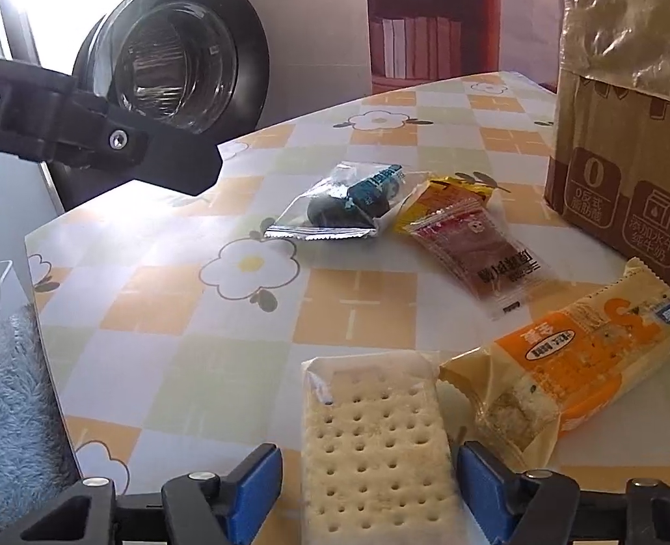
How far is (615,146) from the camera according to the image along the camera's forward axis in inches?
8.68

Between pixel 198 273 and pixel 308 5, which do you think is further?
pixel 308 5

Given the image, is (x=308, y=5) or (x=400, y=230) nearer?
(x=400, y=230)

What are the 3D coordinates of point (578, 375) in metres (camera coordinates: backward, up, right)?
(-0.149, -0.034, 0.084)

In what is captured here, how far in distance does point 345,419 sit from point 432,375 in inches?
1.24

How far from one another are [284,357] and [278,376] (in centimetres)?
1.1

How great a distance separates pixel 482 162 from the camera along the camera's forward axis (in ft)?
1.141

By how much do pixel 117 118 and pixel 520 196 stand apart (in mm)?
259

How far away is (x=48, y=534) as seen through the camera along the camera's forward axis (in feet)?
0.214

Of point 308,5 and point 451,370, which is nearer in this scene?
point 451,370

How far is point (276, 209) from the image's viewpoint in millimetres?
314

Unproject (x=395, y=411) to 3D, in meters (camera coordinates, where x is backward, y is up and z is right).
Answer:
(-0.135, -0.040, 0.017)

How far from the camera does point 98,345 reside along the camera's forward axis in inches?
8.93

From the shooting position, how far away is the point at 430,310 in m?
0.223

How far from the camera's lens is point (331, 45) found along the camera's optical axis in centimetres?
111.3

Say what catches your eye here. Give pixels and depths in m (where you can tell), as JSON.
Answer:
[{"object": "flat clear-wrapped pale cracker packet", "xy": [378, 459]}, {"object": "flowered checked tablecloth", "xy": [214, 334], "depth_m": 0.224}]

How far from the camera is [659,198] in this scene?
20.7cm

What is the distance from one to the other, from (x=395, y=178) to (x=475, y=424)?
15.8 cm
